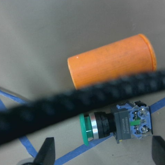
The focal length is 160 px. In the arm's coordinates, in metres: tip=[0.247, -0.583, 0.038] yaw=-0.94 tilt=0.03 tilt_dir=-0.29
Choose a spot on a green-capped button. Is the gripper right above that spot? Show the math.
Green-capped button: at (116, 125)
Spot straight below the gripper: (101, 135)
Gap right in the image ≈ 0.016 m
Gap up in the image ≈ 0.010 m
Image right, in the arm's axes = (cos(yaw), sin(yaw)) = (cos(-0.94), sin(-0.94)) = (0.590, -0.808)
Image up, in the arm's axes = (-sin(yaw), cos(yaw)) = (0.808, 0.590)
Move = gap right × image right + gap up × image up = 0.016 × (0.590, -0.808) + 0.010 × (0.808, 0.590) = (0.018, -0.007) m
New position = tip + move = (0.247, -0.583) + (0.018, -0.007) = (0.265, -0.590) m
Distance to move = √(0.018² + (-0.007)²) = 0.019 m
Lined up (within 0.02 m)? 0.019 < 0.02, so yes
